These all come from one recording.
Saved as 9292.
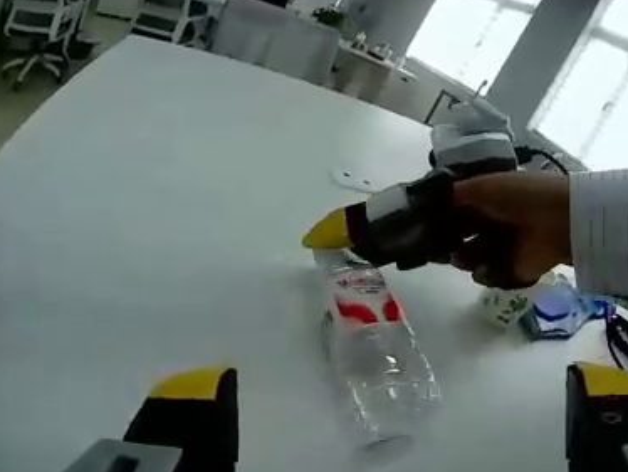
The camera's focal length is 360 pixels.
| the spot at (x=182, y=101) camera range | 53cm |
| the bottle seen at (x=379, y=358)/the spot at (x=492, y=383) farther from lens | The spot at (x=492, y=383) |
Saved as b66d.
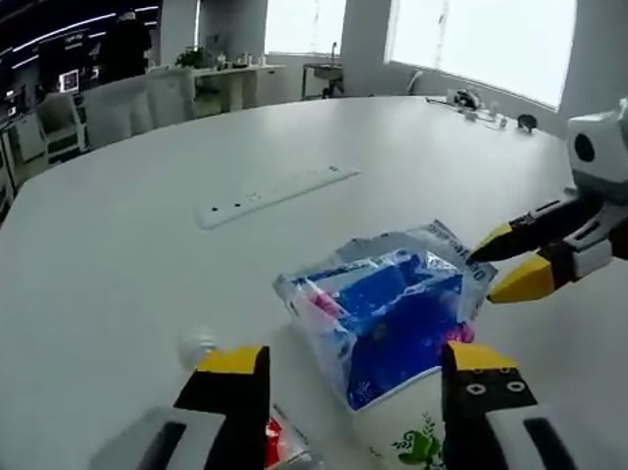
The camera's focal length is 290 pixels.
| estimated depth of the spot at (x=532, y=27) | 126cm |
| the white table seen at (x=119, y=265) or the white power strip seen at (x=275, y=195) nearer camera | The white table |
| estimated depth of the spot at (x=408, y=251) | 25cm |
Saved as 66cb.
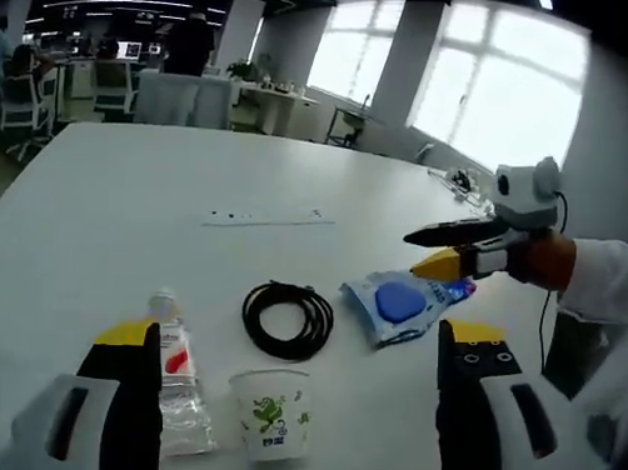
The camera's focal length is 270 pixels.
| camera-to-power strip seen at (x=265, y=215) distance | 52cm |
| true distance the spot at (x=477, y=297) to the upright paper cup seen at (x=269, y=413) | 53cm |
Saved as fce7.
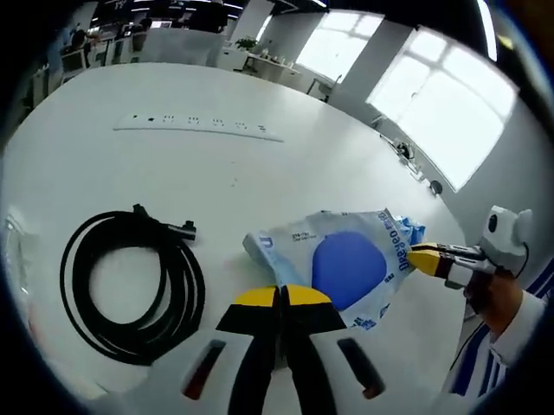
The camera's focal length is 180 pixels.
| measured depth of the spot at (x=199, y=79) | 40cm |
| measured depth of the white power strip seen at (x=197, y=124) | 24cm |
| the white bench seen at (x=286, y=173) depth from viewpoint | 25cm |
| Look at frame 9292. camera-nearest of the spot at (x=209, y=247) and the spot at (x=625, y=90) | The spot at (x=209, y=247) |
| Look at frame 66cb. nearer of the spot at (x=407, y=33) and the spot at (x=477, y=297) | The spot at (x=477, y=297) |
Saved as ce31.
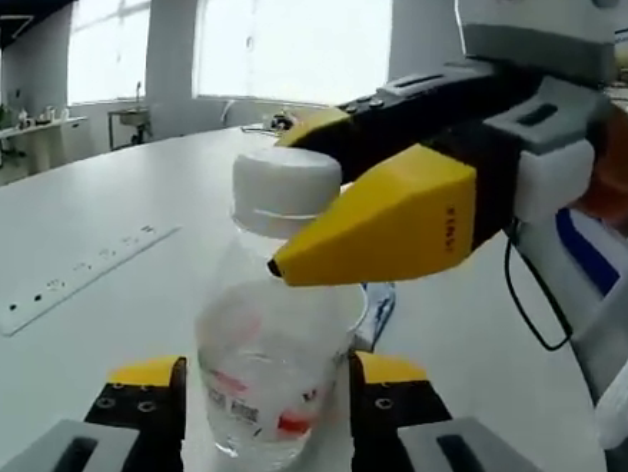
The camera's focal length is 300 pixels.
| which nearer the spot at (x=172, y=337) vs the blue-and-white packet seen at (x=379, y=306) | The spot at (x=172, y=337) |
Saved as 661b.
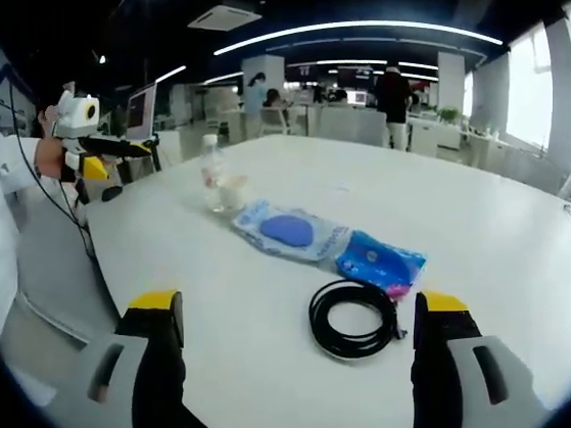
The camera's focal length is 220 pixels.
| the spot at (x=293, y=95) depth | 347cm |
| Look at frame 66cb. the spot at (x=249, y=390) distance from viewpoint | 18cm |
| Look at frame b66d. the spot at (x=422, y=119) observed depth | 93cm |
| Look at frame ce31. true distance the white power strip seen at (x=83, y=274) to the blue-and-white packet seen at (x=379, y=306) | 33cm |
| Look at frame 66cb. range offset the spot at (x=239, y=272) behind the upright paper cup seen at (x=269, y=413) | 20cm |
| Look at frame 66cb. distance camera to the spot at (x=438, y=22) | 201cm |
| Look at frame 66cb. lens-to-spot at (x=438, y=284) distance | 47cm |
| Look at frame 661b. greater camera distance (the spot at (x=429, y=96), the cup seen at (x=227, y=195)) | The spot at (x=429, y=96) |
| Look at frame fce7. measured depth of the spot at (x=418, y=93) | 150cm |
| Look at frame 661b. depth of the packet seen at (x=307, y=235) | 39cm |
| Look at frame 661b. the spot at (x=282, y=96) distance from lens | 306cm |
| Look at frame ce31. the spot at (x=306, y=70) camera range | 219cm |
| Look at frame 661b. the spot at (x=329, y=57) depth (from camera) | 446cm |
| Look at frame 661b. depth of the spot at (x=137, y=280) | 30cm |
